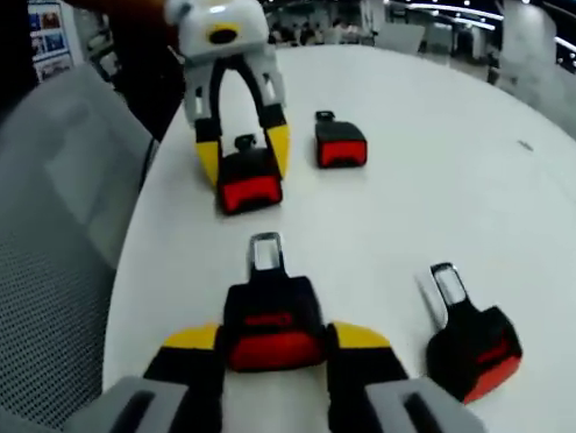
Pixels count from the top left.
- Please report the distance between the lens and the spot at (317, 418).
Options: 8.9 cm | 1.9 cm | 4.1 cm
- 8.9 cm
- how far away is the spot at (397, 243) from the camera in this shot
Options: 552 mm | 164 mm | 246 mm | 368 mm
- 164 mm
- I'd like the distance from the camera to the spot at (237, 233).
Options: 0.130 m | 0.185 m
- 0.185 m
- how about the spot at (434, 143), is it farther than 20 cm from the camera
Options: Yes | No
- Yes
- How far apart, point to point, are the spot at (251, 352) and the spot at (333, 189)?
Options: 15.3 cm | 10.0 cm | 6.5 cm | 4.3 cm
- 15.3 cm
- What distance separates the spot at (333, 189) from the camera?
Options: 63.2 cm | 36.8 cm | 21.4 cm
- 21.4 cm
